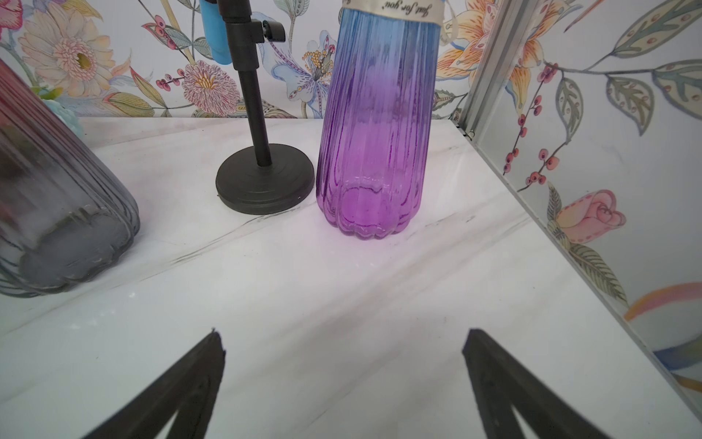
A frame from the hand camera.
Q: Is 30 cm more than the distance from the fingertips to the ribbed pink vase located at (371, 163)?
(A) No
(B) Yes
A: (B) Yes
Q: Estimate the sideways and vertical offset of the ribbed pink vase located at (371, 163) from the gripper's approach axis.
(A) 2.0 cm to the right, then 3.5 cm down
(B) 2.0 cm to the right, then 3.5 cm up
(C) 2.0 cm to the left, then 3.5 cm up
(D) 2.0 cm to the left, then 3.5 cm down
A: (B) 2.0 cm to the right, then 3.5 cm up
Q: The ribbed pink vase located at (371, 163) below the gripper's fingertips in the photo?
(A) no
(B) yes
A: (A) no
